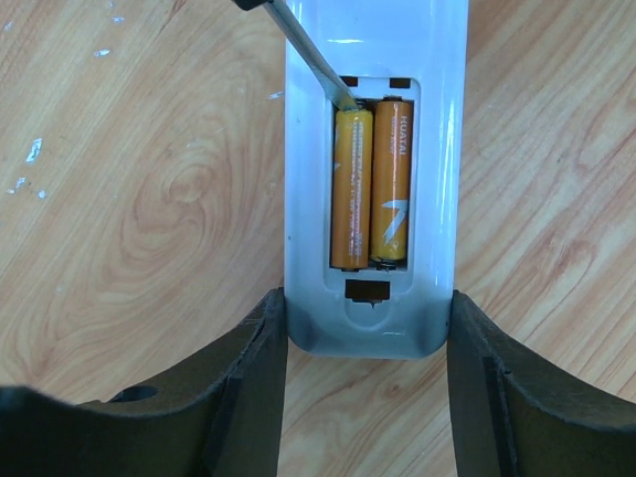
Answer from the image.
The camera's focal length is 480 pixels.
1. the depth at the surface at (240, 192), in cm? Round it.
Somewhere near 15 centimetres.
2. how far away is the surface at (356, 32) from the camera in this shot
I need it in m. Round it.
It's roughly 0.12 metres from the lens.
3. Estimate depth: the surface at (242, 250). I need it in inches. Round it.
The depth is 6 inches.
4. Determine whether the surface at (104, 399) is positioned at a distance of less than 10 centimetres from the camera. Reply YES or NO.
NO
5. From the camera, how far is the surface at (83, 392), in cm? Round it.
Around 17 centimetres.
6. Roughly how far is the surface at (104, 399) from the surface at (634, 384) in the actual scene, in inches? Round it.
7 inches
